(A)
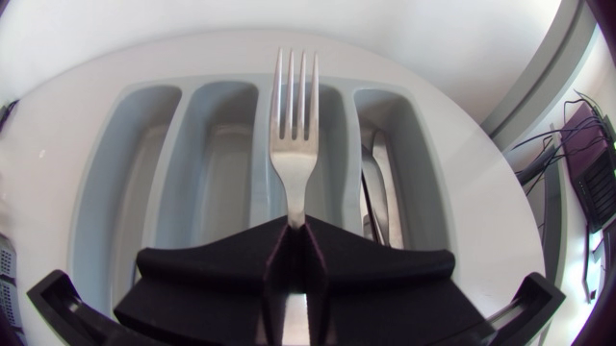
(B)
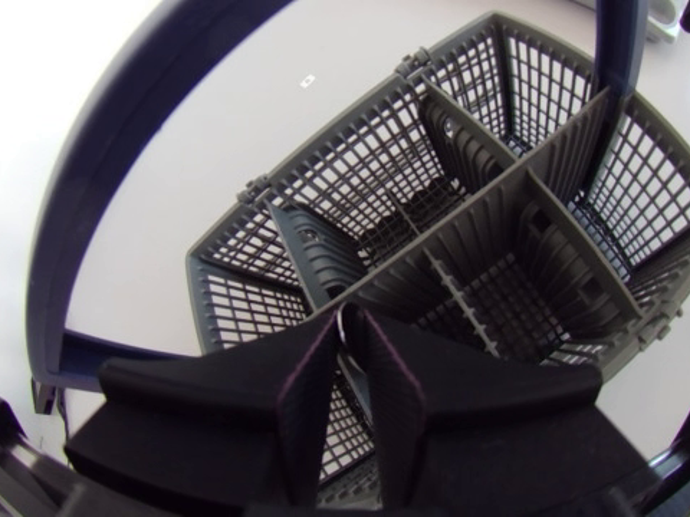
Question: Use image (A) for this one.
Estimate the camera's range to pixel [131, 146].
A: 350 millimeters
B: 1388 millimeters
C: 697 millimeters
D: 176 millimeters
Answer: D

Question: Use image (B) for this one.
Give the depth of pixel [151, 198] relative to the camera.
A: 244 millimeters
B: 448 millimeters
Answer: B

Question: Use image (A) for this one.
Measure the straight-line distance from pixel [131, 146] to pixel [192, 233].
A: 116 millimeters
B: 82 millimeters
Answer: A

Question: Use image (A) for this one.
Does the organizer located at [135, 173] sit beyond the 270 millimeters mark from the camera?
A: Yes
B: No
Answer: B

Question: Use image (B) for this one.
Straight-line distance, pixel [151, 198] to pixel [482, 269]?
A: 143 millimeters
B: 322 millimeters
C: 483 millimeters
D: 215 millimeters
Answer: C

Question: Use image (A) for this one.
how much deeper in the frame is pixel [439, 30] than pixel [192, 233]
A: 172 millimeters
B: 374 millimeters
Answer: A

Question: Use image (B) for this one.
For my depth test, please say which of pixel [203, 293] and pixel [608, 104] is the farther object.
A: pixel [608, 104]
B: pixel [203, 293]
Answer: B

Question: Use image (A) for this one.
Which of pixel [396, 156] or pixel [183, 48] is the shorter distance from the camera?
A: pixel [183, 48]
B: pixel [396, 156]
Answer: B

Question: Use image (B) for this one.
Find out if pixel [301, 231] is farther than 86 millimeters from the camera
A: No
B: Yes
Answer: B

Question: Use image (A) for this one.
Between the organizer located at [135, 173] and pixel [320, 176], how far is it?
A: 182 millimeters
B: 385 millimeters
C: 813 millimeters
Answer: A

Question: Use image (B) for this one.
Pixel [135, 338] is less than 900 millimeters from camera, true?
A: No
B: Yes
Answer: B

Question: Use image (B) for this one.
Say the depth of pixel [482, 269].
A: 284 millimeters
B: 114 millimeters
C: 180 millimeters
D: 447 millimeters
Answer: C

